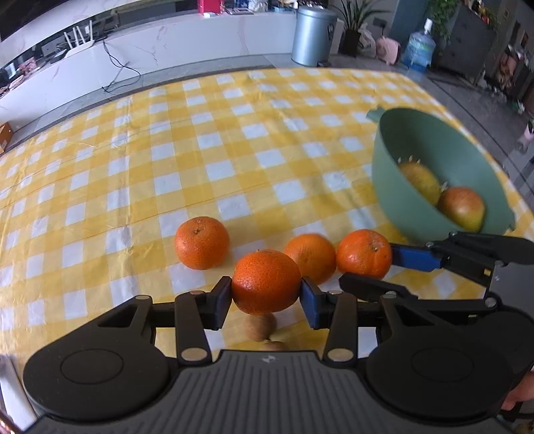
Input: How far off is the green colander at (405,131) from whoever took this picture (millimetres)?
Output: 282
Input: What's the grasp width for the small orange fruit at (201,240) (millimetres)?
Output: 46
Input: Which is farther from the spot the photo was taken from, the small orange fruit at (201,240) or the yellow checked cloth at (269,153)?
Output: yellow checked cloth
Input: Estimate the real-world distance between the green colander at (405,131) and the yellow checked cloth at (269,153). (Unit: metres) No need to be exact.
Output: 0.19
